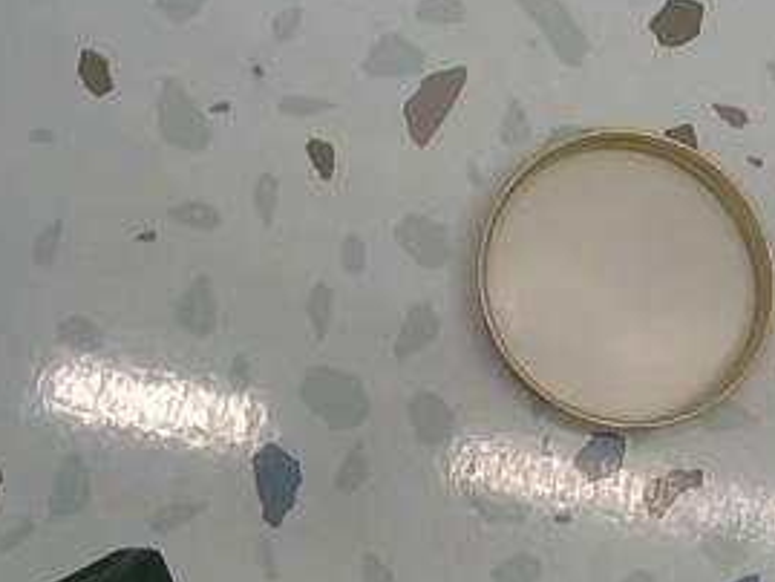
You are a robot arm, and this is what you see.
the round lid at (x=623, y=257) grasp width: 8.5 cm.
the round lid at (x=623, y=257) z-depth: 32.5 cm.
